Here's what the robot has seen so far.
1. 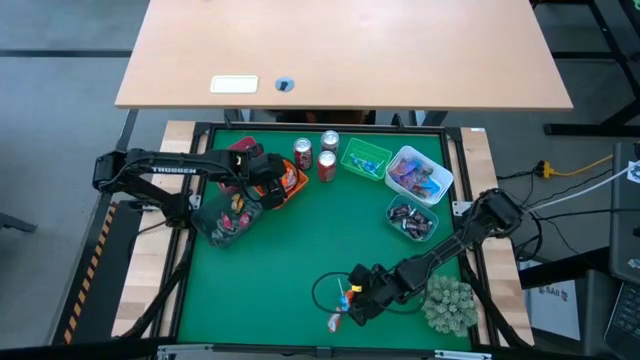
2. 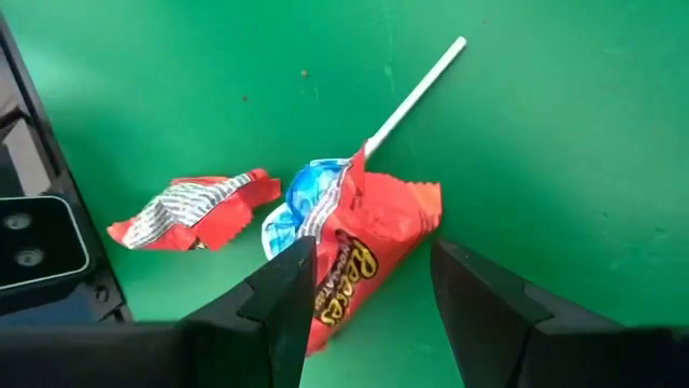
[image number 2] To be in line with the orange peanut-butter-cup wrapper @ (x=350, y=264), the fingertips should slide 0.8 centimeters to the left.
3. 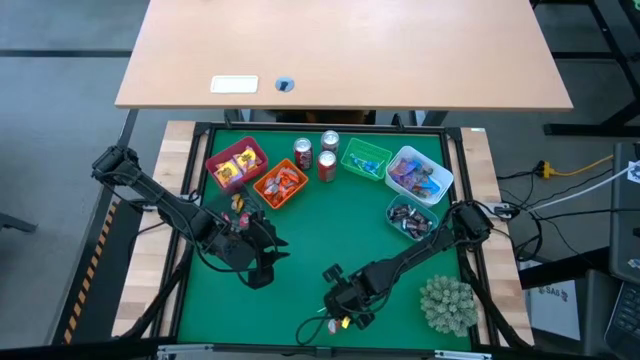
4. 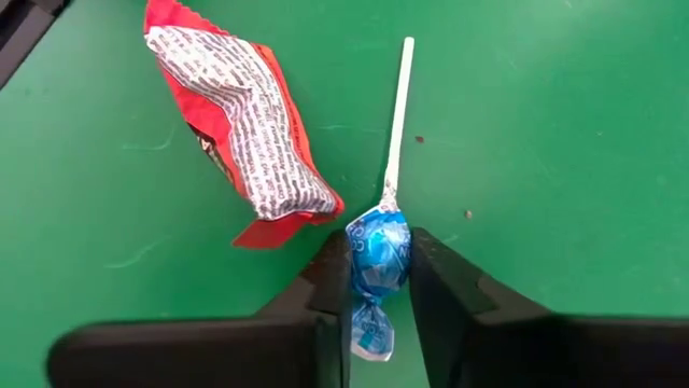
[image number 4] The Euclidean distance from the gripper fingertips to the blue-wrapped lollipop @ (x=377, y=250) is 1.5 centimeters.
